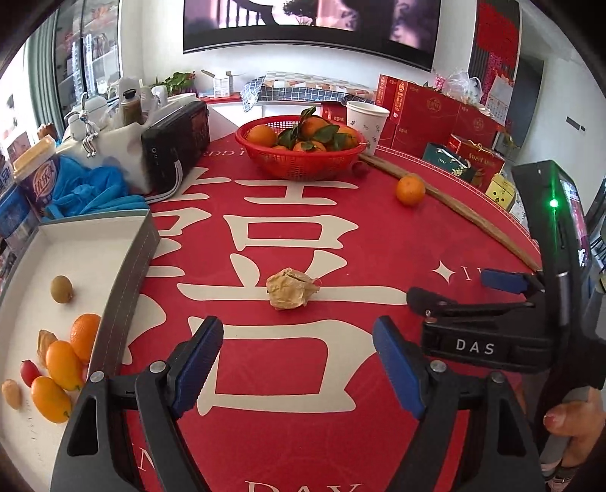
The image puts the spot at <416, 372> at a depth of three inches.
Measured from the camera, the closer of the spot at <162, 164> and the spot at <377, 190> is the spot at <162, 164>.
Of the spot at <233, 286> and the spot at <377, 163>, nearest the camera position is the spot at <233, 286>.
The distance between the lens and the spot at <309, 98> is forty-seven inches.
The spot at <316, 450> appears at a camera distance of four inches.
